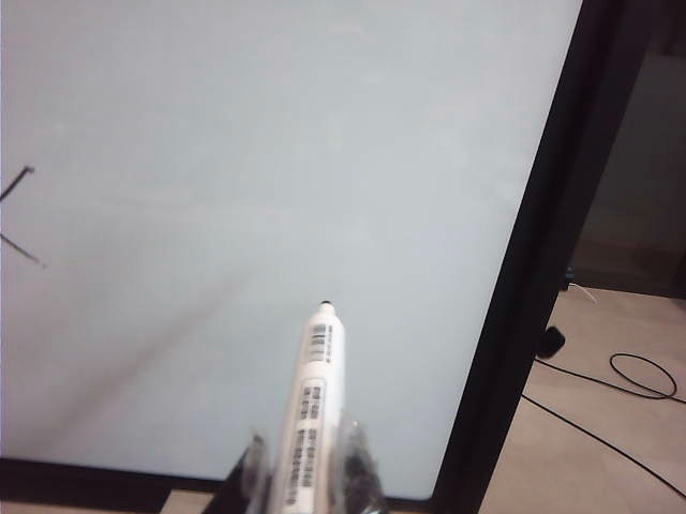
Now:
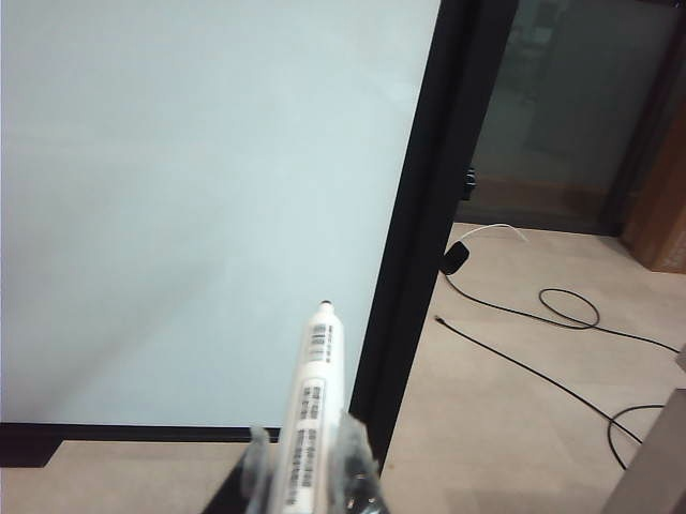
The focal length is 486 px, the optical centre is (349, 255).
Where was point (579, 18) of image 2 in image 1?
[650, 80]
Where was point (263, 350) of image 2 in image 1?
[360, 418]
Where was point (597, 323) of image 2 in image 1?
[674, 394]
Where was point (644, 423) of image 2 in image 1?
out of view
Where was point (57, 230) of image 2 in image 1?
[197, 303]
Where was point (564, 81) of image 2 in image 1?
[635, 141]
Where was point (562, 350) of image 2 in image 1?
[636, 421]
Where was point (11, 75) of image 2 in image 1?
[179, 177]
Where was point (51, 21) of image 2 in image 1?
[218, 136]
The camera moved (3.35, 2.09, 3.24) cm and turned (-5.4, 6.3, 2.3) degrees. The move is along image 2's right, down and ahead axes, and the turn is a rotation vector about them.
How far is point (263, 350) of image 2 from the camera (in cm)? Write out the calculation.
In image 1: (360, 418)
Lens distortion: small
With the camera's turn undone = (360, 418) rotated by (5.4, -6.3, -2.3) degrees = (312, 369)
Parallax in x = 312 − 263 = 49 px
Pixels from centre = 312 − 349 = -37 px
Depth = (focal length × move right − pixels from centre × move ahead) ÷ parallax = (486 × 3.35 − (-37) × 3.24) ÷ 49 = (1628.1 − (-119.88)) ÷ 49 = 1747.98 ÷ 49 = 35.7 cm
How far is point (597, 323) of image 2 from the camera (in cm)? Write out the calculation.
In image 1: (674, 394)
Lens distortion: small
With the camera's turn undone = (674, 394) rotated by (5.4, -6.3, -2.3) degrees = (600, 328)
Parallax in y = 328 − 323 = 5 px, too small to triangulate
Estimated depth ≈ 200.5 cm
